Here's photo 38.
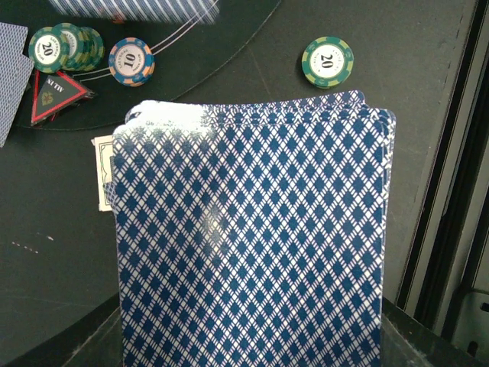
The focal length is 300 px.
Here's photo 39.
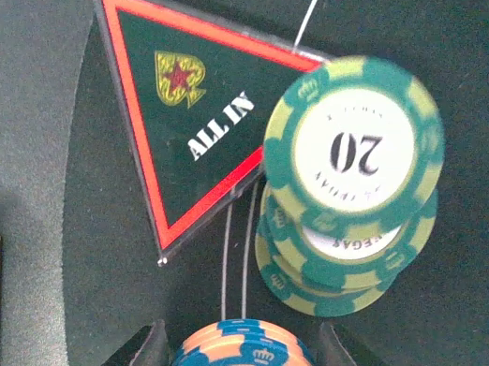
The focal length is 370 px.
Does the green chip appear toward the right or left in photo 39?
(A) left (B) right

(B)

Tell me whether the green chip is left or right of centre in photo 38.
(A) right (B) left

(A)

